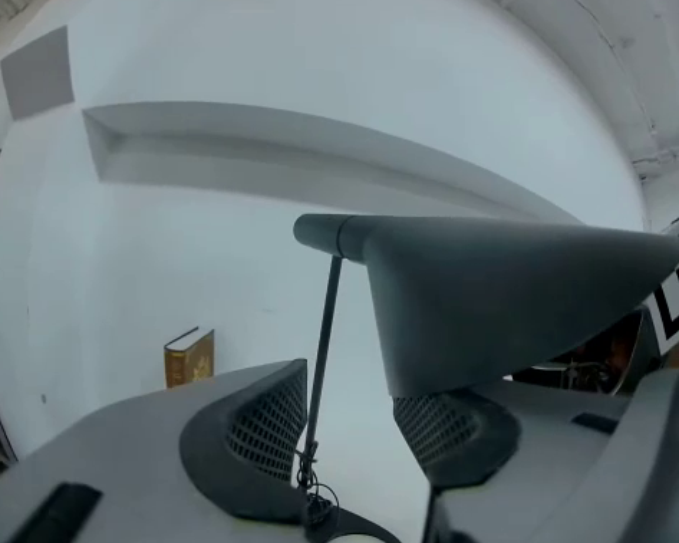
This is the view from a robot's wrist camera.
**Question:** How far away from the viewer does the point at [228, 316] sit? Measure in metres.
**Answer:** 0.505 m

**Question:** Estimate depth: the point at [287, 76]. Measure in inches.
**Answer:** 14.3 in

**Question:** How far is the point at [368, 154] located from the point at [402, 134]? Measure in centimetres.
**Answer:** 11.9 cm

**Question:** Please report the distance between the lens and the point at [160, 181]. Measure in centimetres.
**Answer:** 45.4 cm

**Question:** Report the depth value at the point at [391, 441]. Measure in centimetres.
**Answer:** 61.4 cm

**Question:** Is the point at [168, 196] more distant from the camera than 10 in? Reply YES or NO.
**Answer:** YES

